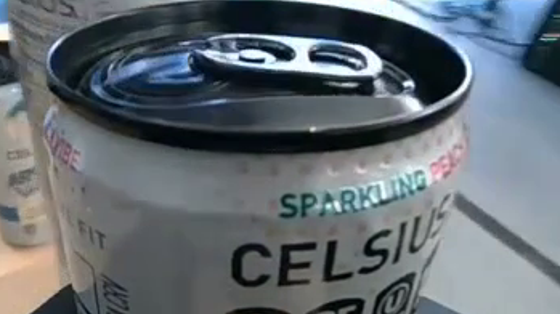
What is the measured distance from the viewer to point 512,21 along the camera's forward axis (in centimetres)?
315.1

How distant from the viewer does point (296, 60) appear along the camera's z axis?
79 mm

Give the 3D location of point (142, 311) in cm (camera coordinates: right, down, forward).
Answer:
(-1.7, 1.9, 6.2)

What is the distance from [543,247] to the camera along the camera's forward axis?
1.83 meters

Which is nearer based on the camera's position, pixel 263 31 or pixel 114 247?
pixel 114 247

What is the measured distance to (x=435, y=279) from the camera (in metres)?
1.63

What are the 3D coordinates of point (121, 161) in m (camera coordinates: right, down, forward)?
(-0.017, 0.000, 0.056)

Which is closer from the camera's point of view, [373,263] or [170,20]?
[373,263]

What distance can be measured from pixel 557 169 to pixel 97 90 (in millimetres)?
2372

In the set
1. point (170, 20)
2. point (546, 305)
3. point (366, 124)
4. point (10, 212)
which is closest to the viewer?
point (366, 124)

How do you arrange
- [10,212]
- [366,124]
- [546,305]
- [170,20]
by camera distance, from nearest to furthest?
[366,124]
[170,20]
[10,212]
[546,305]

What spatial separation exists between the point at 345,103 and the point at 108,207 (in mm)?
33

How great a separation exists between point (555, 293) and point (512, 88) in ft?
3.97

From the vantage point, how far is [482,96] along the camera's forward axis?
2.52m

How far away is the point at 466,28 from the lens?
10.010 ft

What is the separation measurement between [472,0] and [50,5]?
3.50 m

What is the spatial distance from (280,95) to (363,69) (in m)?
0.01

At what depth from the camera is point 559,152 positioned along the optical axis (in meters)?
2.27

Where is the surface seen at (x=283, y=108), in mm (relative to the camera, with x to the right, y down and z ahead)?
(0, -6, 66)

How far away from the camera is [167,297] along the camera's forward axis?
0.06 metres

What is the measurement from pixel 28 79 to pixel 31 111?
0.044ft

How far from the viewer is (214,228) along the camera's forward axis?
5.5 cm
